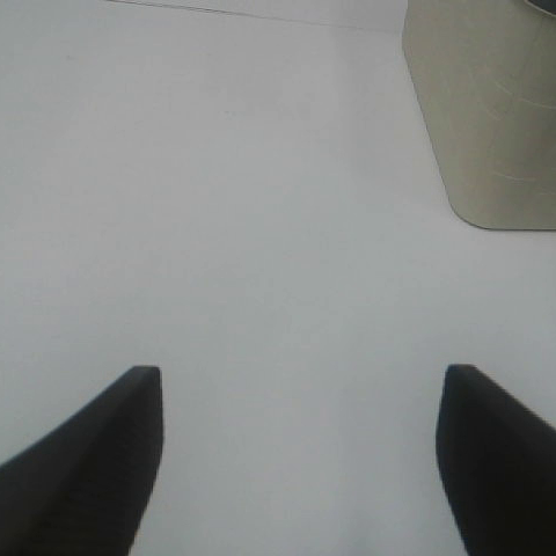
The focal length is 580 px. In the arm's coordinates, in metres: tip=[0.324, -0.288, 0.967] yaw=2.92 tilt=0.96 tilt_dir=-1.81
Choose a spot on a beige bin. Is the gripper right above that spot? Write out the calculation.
Beige bin: at (544, 129)
Where the gripper would land: below the picture
Offset right in the picture ≈ 0.167 m
Offset up in the picture ≈ 0.242 m
Picture right, in the arm's axes = (cos(yaw), sin(yaw)) = (cos(2.92), sin(2.92)) = (-0.976, 0.220)
Picture up, in the arm's axes = (-sin(yaw), cos(yaw)) = (-0.220, -0.976)
Move = offset right × picture right + offset up × picture up = 0.167 × (-0.976, 0.220) + 0.242 × (-0.220, -0.976) = (-0.216, -0.199) m
Goal = tip + move = (0.324, -0.288) + (-0.216, -0.199) = (0.108, -0.487) m
Length of the move = √((-0.216)² + (-0.199)²) = 0.294 m
Lined up (within 0.02 m)? 0.294 ≥ 0.02, so no
